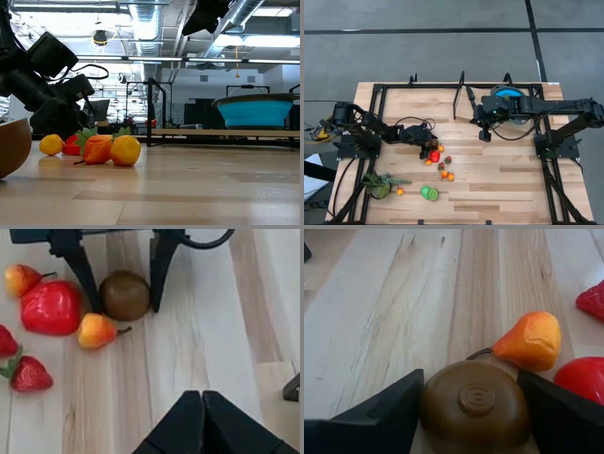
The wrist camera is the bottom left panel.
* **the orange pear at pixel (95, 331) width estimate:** 0.03m.
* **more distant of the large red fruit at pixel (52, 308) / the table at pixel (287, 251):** The table.
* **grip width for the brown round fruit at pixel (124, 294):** 0.05m.
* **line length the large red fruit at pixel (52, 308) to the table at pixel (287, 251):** 0.26m.
